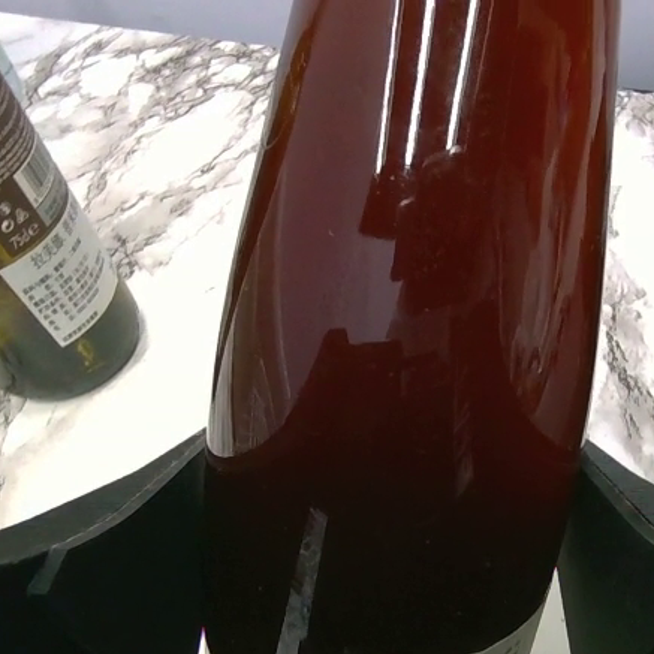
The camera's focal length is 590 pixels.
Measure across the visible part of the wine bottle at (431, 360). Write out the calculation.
Actual size ≈ 6.6 cm
Endpoints: (219, 343), (592, 373)
Size in the image = √((592 − 219)² + (373 − 343)²) = 374 px
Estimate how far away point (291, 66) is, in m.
0.09
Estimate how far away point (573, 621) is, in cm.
11.8
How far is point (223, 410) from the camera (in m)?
0.10
